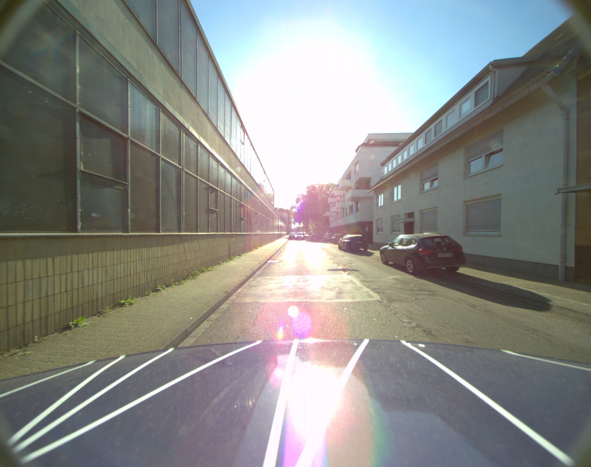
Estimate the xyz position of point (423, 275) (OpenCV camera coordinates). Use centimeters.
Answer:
(449, 141, 737)

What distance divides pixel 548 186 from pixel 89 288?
39.3ft

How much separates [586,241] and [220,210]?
39.7ft

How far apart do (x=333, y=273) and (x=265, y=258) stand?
194 inches

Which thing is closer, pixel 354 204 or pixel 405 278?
pixel 405 278

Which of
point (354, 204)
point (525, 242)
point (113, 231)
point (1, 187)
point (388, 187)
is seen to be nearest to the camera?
point (1, 187)

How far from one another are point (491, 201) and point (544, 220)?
2.12 m

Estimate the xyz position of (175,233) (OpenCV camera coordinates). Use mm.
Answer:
(-3480, -58, 5974)

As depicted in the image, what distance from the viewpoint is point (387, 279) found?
909 centimetres

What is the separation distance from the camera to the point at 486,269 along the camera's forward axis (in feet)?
28.7

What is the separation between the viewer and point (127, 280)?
4.08 meters

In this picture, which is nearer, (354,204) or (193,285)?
(193,285)

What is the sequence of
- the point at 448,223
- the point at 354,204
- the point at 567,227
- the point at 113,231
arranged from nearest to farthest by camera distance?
the point at 113,231 → the point at 567,227 → the point at 448,223 → the point at 354,204

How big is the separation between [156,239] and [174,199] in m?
1.51

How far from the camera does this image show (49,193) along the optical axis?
288 centimetres

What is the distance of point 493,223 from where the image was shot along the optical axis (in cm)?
853

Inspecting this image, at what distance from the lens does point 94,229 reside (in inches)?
140

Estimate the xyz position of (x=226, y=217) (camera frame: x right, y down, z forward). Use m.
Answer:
(-3.48, -0.89, 10.22)

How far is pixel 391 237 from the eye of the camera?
61.4 feet

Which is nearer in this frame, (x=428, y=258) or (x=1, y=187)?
(x=1, y=187)

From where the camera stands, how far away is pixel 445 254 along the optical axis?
24.9 ft

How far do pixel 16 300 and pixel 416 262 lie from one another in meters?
9.21

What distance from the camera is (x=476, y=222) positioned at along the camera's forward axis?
9423 mm
